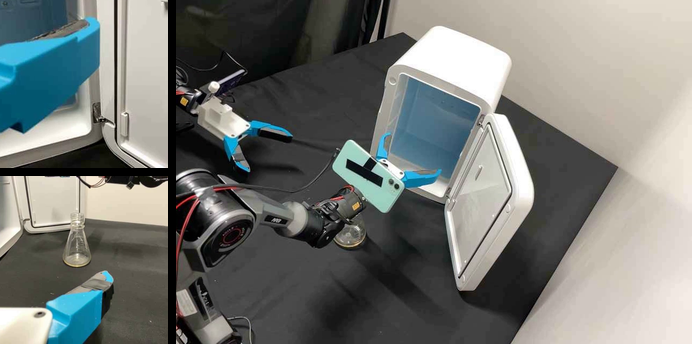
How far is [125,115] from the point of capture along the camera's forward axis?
314 millimetres

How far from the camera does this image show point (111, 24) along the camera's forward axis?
0.276 metres

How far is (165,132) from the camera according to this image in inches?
11.01

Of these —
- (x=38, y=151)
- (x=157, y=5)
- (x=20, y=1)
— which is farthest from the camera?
(x=20, y=1)

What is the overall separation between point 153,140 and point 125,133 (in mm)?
39

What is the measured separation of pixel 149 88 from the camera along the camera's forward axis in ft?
0.901

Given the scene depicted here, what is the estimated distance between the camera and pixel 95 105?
1.139ft

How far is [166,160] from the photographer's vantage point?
29.4 cm

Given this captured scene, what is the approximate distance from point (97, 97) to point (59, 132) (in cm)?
8.9

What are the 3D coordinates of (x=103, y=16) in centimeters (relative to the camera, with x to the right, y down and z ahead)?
(2.2, -7.6, 28.0)

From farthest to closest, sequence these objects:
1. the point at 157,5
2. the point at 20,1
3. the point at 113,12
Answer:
the point at 20,1 > the point at 113,12 > the point at 157,5

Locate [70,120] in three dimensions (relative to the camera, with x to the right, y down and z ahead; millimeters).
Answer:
(-22, 58, 402)

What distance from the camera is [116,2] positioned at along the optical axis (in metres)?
0.259

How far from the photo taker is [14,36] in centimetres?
49.3

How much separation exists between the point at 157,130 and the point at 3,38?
0.340 metres

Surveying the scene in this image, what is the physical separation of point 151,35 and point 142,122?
10.9 centimetres

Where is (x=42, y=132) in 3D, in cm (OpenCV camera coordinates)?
(-6.2, 7.3, 38.7)

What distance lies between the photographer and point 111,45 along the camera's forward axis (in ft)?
0.946

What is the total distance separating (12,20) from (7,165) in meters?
0.263

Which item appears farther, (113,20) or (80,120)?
(80,120)

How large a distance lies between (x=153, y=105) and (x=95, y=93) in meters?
0.087

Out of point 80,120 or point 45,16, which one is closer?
point 80,120

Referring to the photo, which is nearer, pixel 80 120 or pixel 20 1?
pixel 80 120
